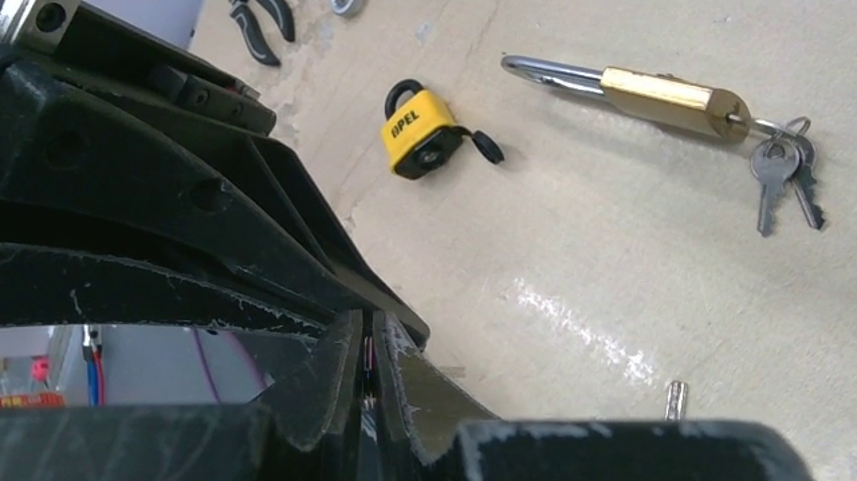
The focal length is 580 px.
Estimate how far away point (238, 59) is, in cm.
57.0
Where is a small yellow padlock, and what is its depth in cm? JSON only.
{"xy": [421, 133], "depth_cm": 35.0}
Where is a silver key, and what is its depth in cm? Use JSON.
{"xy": [777, 157], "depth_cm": 24.0}
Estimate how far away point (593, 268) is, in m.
0.297
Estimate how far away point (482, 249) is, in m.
0.347
